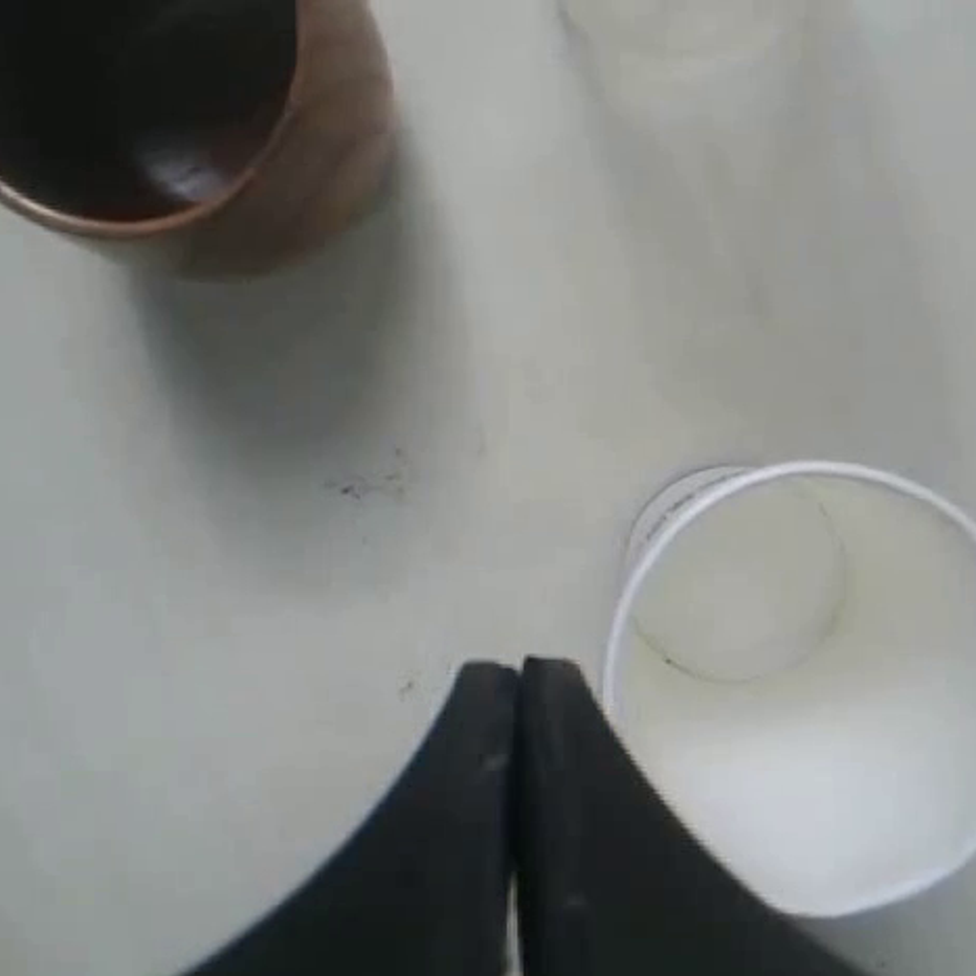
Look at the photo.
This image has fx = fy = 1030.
left/right shift for the brown wooden cup seen at [156, 116] (meters; use signs: + is right): -0.079
TCP approach offset of the brown wooden cup seen at [156, 116] (meters): 0.138
Wrist-cam up/down from the gripper axis toward the brown wooden cup seen at [156, 116]: up
